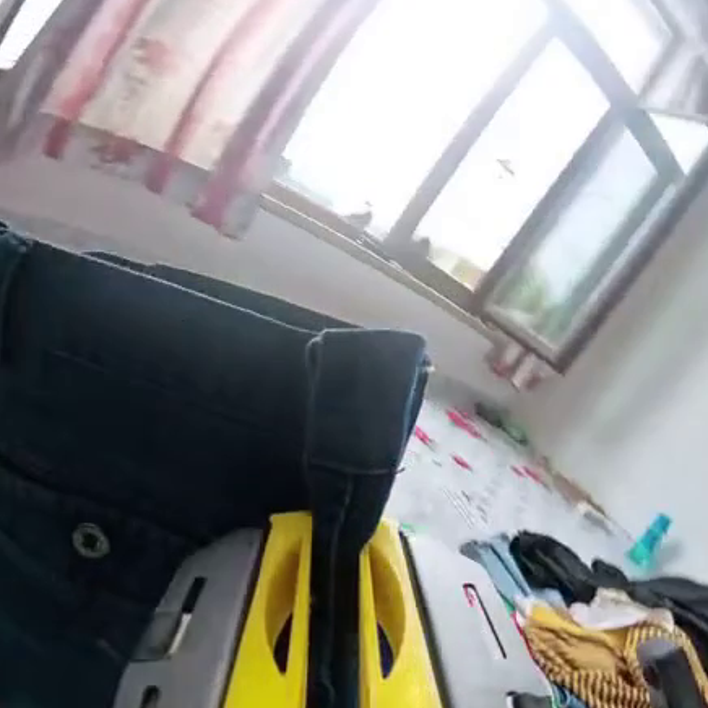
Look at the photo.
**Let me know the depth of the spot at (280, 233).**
1.51 metres

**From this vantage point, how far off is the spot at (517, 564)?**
0.84 metres

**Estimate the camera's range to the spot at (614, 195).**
2.00 metres

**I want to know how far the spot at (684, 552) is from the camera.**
1.40 metres

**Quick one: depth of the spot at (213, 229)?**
1.42 metres

